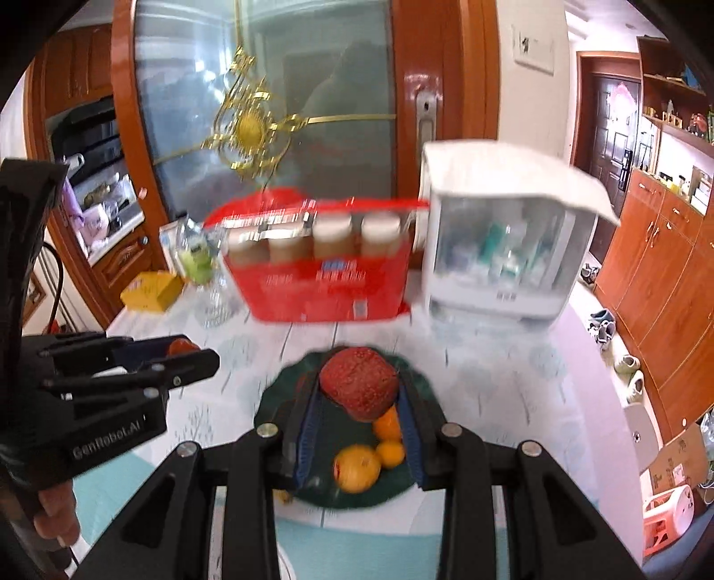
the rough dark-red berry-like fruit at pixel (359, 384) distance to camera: 10 centimetres
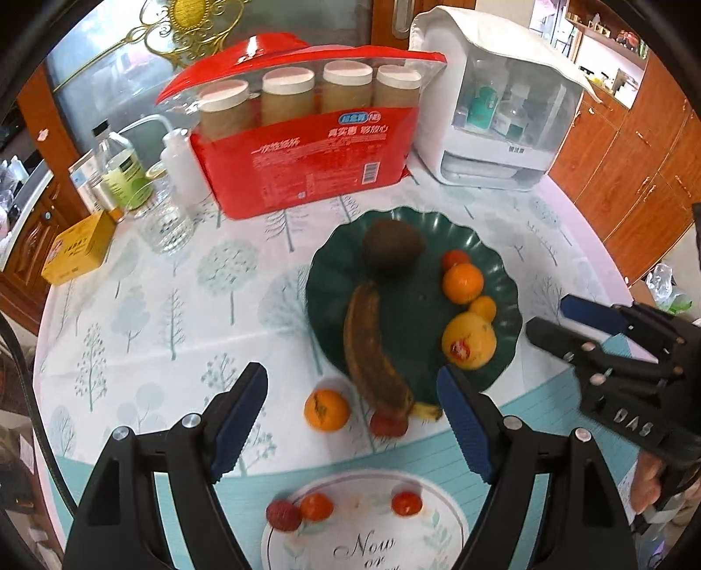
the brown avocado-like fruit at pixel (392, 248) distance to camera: 28 centimetres
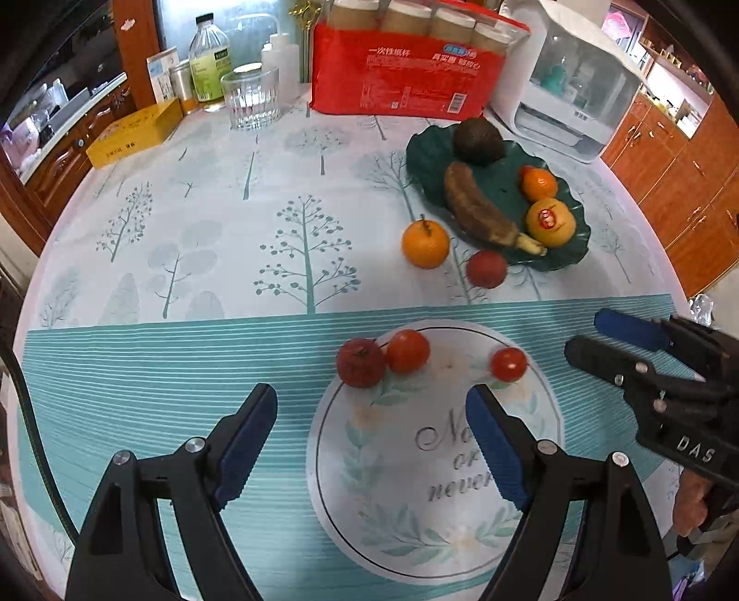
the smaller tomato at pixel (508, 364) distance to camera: 18 centimetres
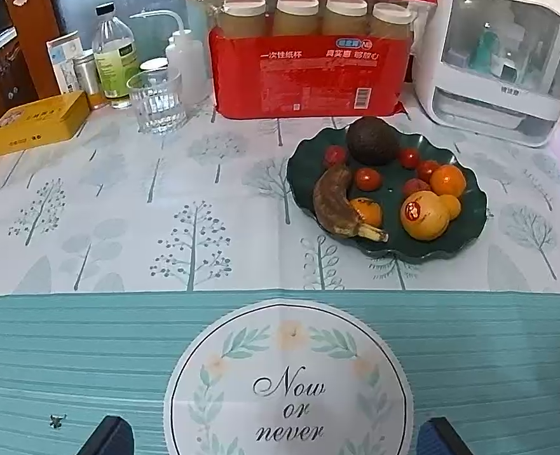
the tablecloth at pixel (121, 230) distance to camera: 43 centimetres
